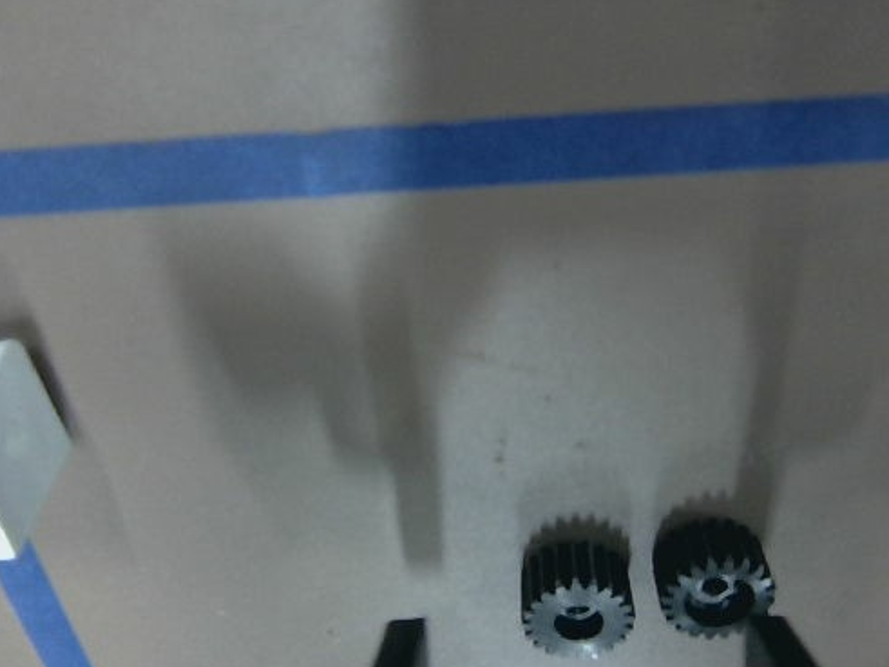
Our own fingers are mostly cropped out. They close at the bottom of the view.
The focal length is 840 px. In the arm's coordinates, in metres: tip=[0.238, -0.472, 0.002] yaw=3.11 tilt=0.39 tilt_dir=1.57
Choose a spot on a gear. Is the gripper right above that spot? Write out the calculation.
Gear: at (714, 577)
Spot straight below the gripper: (583, 648)
Offset right in the picture ≈ 0.026 m
Offset up in the picture ≈ 0.015 m
Picture right, in the arm's axes = (cos(yaw), sin(yaw)) = (cos(3.11), sin(3.11)) = (-1.000, 0.032)
Picture up, in the arm's axes = (-sin(yaw), cos(yaw)) = (-0.032, -1.000)
Move = offset right × picture right + offset up × picture up = 0.026 × (-1.000, 0.032) + 0.015 × (-0.032, -1.000) = (-0.026, -0.014) m
Target = tip + move = (0.238, -0.472) + (-0.026, -0.014) = (0.212, -0.486) m
Distance to move = √((-0.026)² + (-0.014)²) = 0.030 m
Lined up (within 0.02 m)? 0.030 ≥ 0.02, so no
